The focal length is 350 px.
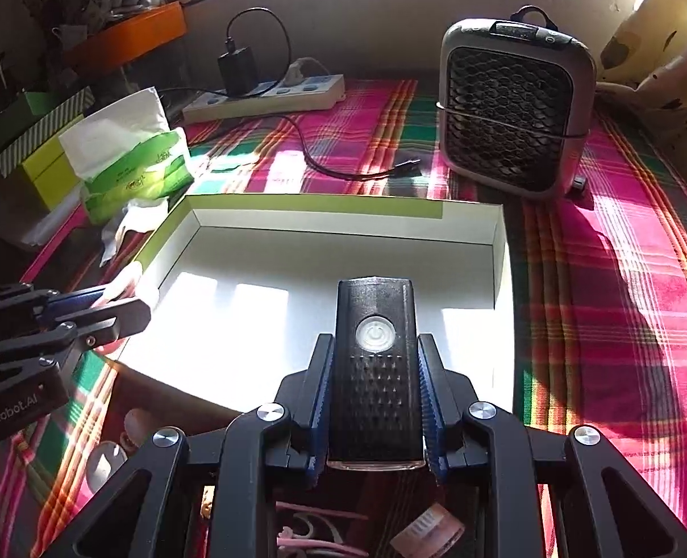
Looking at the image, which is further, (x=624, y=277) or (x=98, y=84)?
(x=98, y=84)

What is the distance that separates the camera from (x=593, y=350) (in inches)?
6.29

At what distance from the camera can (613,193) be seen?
24.0 cm

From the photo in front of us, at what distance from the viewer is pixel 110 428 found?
0.579ft

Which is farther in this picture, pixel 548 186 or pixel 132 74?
pixel 132 74

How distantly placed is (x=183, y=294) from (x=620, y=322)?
0.974 ft

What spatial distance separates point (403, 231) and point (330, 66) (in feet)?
1.485

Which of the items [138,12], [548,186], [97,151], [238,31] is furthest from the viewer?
[238,31]

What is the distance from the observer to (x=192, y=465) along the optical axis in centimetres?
6.8

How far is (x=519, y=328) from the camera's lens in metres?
0.182

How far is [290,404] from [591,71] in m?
0.245

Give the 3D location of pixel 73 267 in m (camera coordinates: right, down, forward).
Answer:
(-0.292, -0.007, 0.295)

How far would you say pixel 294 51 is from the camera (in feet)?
1.714

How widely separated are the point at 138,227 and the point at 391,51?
461 millimetres

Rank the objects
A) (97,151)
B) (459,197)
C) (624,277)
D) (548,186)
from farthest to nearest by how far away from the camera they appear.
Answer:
(97,151)
(459,197)
(548,186)
(624,277)

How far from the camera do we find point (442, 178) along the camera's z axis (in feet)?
0.907

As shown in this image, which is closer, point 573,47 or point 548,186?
point 573,47

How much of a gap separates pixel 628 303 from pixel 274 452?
22.6 cm

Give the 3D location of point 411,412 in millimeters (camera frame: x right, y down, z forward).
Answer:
(19, 40, 97)

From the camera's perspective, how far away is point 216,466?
6.8cm

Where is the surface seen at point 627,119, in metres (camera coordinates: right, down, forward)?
(0.395, -0.219, 0.330)

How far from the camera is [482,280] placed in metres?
0.203

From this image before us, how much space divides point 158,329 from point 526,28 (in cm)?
32.5
